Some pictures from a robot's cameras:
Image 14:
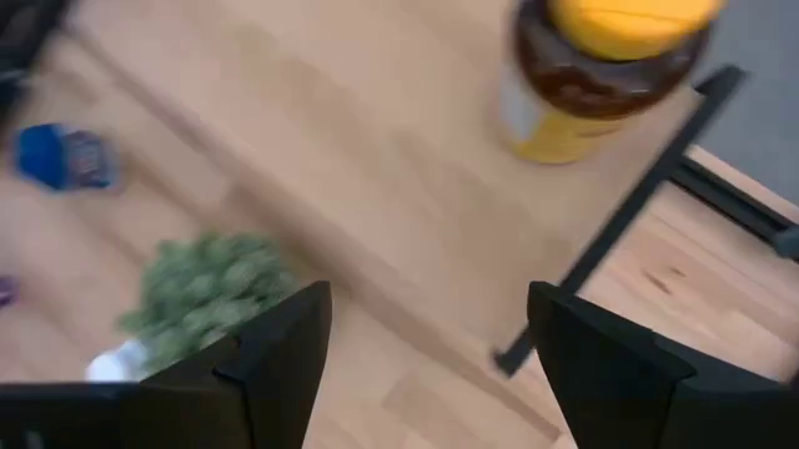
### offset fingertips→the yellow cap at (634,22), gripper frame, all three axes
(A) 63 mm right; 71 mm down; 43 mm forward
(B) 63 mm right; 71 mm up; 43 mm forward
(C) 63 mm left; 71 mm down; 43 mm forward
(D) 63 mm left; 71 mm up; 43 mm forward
B

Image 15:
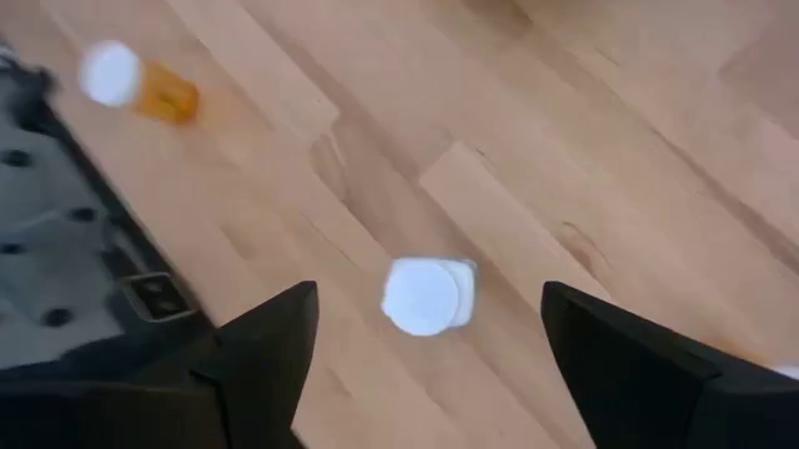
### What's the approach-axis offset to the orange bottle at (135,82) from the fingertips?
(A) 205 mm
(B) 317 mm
A

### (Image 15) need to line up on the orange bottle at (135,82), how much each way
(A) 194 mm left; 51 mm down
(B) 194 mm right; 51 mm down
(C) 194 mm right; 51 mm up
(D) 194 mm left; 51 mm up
D

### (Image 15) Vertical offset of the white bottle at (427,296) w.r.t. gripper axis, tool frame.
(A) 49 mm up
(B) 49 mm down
B

